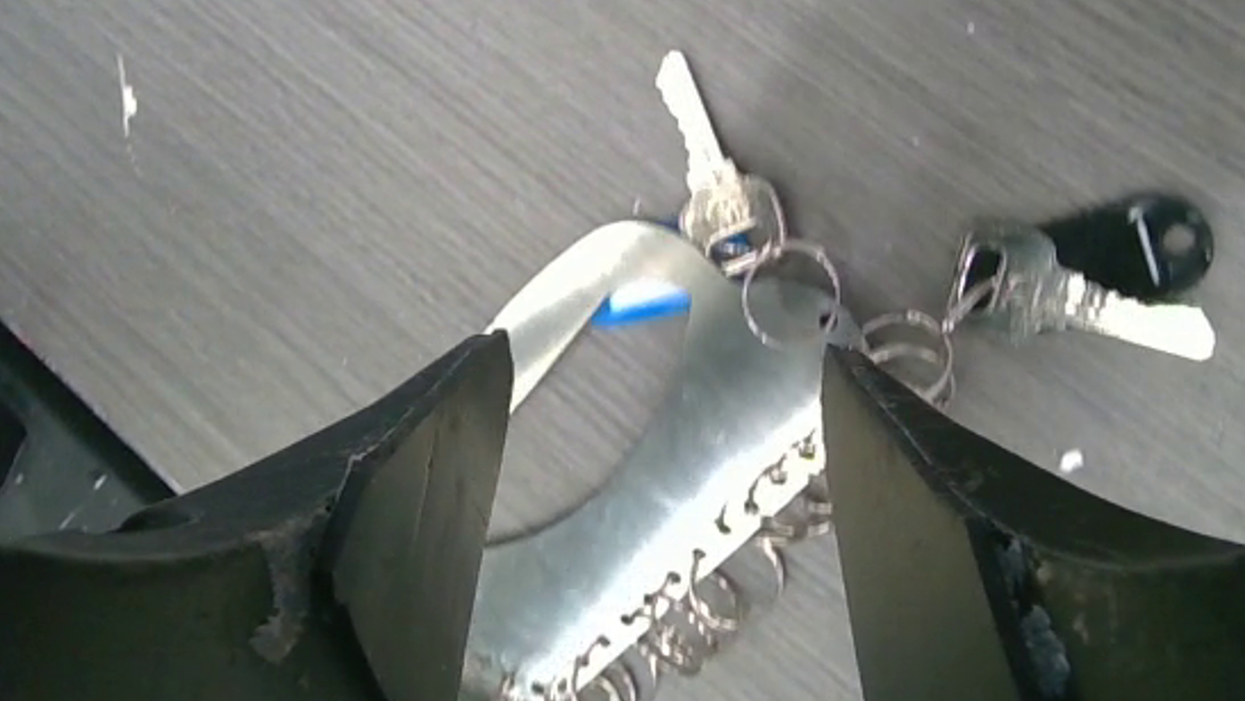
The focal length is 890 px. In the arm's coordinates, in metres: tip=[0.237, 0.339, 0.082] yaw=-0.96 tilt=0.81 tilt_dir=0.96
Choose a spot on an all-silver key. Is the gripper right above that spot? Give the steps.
All-silver key: at (731, 203)
Where the gripper would land: (759, 306)
Offset right in the image ≈ -0.006 m
Offset up in the image ≈ 0.024 m
Image right, in the arm's axes = (cos(yaw), sin(yaw)) = (cos(-0.96), sin(-0.96)) = (0.574, -0.819)
Image up, in the arm's axes = (-sin(yaw), cos(yaw)) = (0.819, 0.574)
Move = offset right · image right + offset up · image up = -0.006 · (0.574, -0.819) + 0.024 · (0.819, 0.574) = (0.016, 0.019) m
New position = tip + move = (0.237, 0.339) + (0.016, 0.019) = (0.253, 0.358) m
Distance to move = √(0.016² + 0.019²) = 0.025 m
Lined up (within 0.02 m)? 0.025 ≥ 0.02, so no
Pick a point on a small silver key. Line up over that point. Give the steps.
Small silver key: at (1041, 297)
Where the gripper would land: (759, 306)
Offset right in the image ≈ 0.061 m
Offset up in the image ≈ 0.006 m
Image right, in the arm's axes = (cos(yaw), sin(yaw)) = (cos(-0.96), sin(-0.96)) = (0.574, -0.819)
Image up, in the arm's axes = (-sin(yaw), cos(yaw)) = (0.819, 0.574)
Move = offset right · image right + offset up · image up = 0.061 · (0.574, -0.819) + 0.006 · (0.819, 0.574) = (0.040, -0.047) m
New position = tip + move = (0.237, 0.339) + (0.040, -0.047) = (0.277, 0.292) m
Distance to move = √(0.040² + (-0.047)²) = 0.062 m
Lined up already (within 0.02 m)? 0.062 ≥ 0.02, so no
